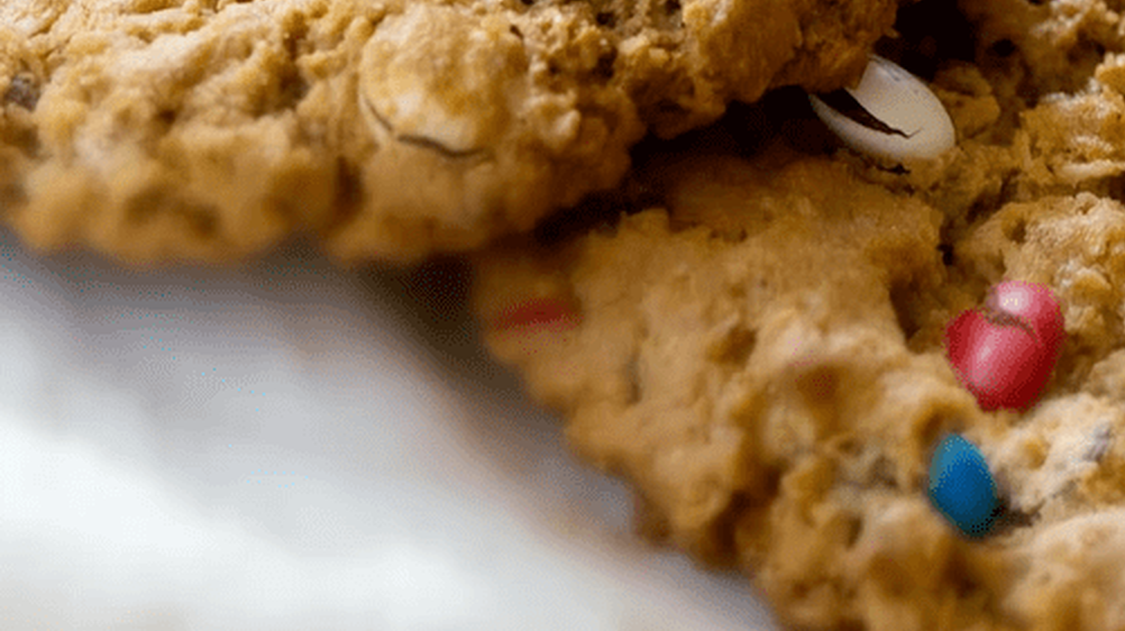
> camera to the red candy at pixel 1007,344 distance pls
[a] 21 centimetres
[b] 11 centimetres
a
